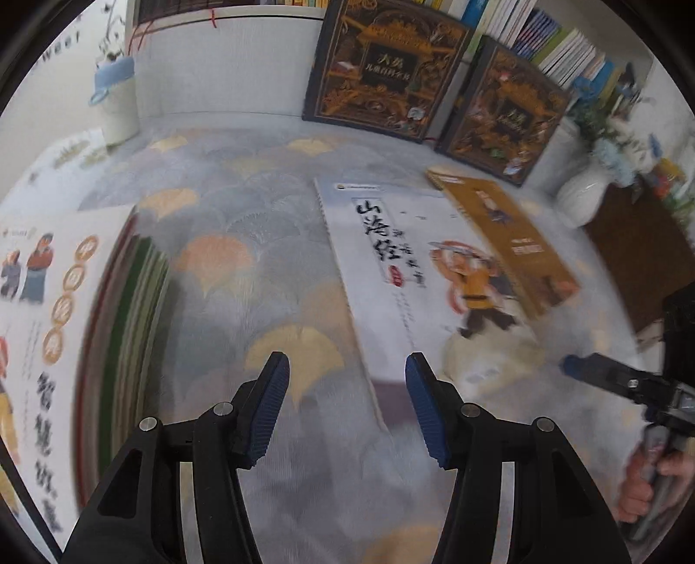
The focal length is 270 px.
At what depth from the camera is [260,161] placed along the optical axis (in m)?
0.256

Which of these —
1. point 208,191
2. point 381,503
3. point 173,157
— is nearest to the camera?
point 381,503

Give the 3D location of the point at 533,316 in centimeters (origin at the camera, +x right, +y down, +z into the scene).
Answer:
(18.7, 2.6, 21.5)

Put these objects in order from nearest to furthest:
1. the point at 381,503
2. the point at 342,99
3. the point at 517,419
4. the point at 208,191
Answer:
the point at 381,503 → the point at 517,419 → the point at 208,191 → the point at 342,99

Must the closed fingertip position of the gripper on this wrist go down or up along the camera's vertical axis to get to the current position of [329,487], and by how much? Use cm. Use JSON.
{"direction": "down", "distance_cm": 6.9}

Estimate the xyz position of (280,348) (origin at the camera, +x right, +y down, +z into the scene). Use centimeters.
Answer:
(-3.7, 3.4, 15.0)

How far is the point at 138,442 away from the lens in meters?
0.051

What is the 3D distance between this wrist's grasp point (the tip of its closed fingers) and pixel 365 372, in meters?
0.030

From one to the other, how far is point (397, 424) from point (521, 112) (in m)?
0.481

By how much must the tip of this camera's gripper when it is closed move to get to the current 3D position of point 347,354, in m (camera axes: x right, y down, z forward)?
(0.002, 0.004, 0.028)

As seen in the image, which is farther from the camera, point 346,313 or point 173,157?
point 173,157

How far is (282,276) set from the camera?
17.7 centimetres

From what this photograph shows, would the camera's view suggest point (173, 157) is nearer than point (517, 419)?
No

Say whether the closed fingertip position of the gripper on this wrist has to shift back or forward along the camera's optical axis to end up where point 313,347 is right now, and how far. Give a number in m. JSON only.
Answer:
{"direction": "forward", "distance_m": 0.025}

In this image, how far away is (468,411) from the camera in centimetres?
7.2

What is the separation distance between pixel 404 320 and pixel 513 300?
0.418ft

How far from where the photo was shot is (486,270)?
229 mm

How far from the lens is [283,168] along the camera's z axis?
256 millimetres

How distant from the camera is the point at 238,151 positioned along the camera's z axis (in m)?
0.262

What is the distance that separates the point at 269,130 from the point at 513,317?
0.370m

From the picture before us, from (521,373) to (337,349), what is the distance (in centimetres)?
15.4

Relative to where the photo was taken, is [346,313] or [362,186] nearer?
[346,313]

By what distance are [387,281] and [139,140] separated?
396mm

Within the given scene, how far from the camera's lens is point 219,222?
0.191m

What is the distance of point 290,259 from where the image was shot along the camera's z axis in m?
0.187

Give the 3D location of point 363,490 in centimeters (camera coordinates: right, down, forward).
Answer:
(1.0, 10.9, 11.5)

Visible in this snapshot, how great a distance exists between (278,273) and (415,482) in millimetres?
161
